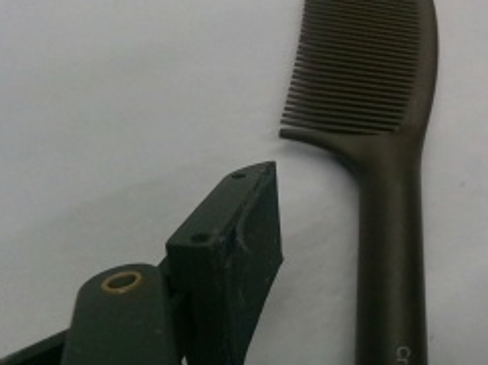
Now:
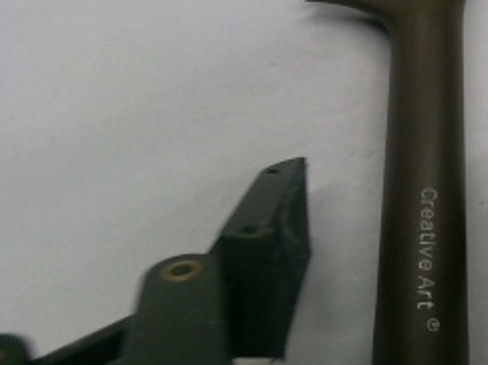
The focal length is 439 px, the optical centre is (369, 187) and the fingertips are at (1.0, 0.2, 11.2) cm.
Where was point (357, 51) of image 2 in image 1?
[327, 186]
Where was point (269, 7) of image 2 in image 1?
[241, 135]
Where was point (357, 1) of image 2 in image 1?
[329, 144]
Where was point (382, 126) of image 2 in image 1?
[350, 263]
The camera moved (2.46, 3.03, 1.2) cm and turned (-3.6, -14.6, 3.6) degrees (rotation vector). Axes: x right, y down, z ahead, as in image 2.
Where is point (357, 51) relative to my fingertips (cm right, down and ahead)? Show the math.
Match in image 1: (327, 186)
Lens distortion: small
Corrected for the turn = (327, 186) rotated by (3.6, 14.6, -3.6) degrees = (439, 157)
Shift in y = 157 - 51 = 106 px
Pixels from centre = 157 - 187 = -30 px
Depth = (focal length × move down - pixels from centre × move ahead) / shift = (439 × 3.03 - (-30) × 1.2) / 106 = (1330.17 - (-36)) / 106 = 1366.17 / 106 = 12.9 cm
Right of the camera = (x - centre x) × depth / focal length = (357 - 369) × 12.9 / 439 = -0.4 cm
Down from the camera = (y - centre y) × depth / focal length = (51 - 187) × 12.9 / 439 = -4.0 cm
From the fingertips = (right, down, depth) - fingertips = (-0.4, -4.0, 12.9) - (1.0, 0.2, 11.2) = (-1.4, -4.2, 1.7) cm
Is that point where the fingertips would close? no
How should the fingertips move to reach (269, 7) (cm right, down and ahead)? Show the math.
Match in image 1: (241, 135)
Lens distortion: small
Corrected for the turn = (241, 135) rotated by (3.6, 14.6, -3.6) degrees = (352, 114)
Shift in y = 114 - 7 = 107 px
Pixels from centre = 114 - 187 = -73 px
Depth = (focal length × move down - pixels from centre × move ahead) / shift = (439 × 3.03 - (-73) × 1.2) / 107 = (1330.17 - (-87.6)) / 107 = 1417.77 / 107 = 13.3 cm
Right of the camera = (x - centre x) × depth / focal length = (269 - 369) × 13.3 / 439 = -3.0 cm
Down from the camera = (y - centre y) × depth / focal length = (7 - 187) × 13.3 / 439 = -5.5 cm
From the fingertips = (right, down, depth) - fingertips = (-3.0, -5.5, 13.3) - (1.0, 0.2, 11.2) = (-4.0, -5.7, 2.1) cm
Is that point where the fingertips would close? no
